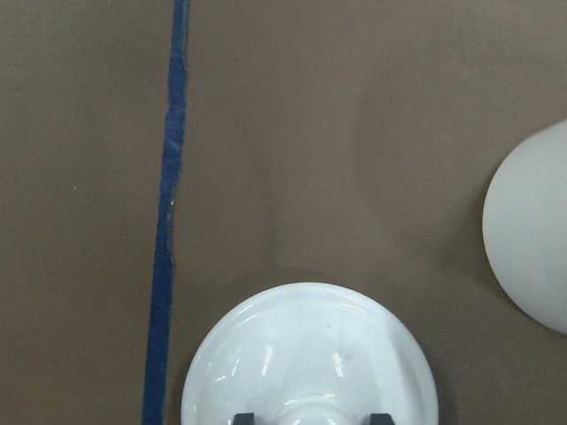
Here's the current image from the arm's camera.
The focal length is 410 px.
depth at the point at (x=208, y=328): 0.187 m.
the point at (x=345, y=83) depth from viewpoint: 0.197 m.
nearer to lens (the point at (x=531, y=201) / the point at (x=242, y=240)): The point at (x=531, y=201).
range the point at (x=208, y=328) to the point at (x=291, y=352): 0.039 m.
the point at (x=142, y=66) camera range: 0.197 m.
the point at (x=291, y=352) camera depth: 0.177 m.
